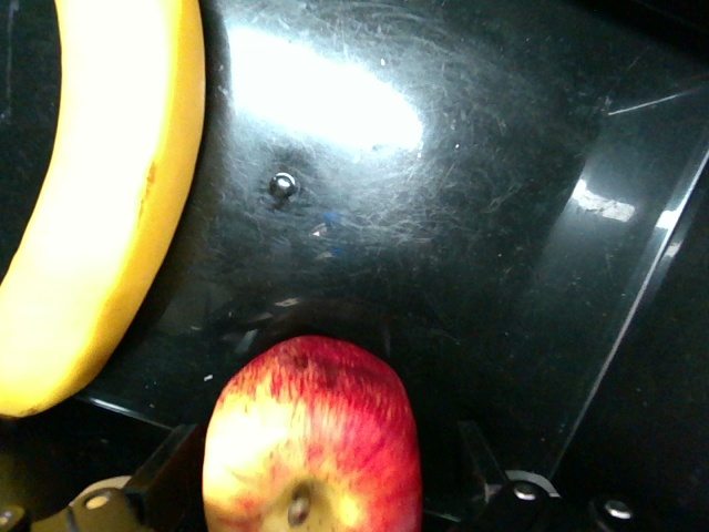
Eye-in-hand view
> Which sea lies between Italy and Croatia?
The Adriatic Sea lies between Italy and Croatia.
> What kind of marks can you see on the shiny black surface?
Fine, wispy scratches
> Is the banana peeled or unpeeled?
Unpeeled
> Does point 283,337 appear closer to the camera than point 216,490 in this picture? Write 1 for yes and 0 for no.
0
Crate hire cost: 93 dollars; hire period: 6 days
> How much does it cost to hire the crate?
Hiring the crate costs 93 dollars.
> Taking 34 centimeters as the threshold, is the box floor at 443,212 beyond it from the camera? Write 1 for yes and 0 for no.
0
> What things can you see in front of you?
A banana, an apple, a shiny black surface and parts of a gripper
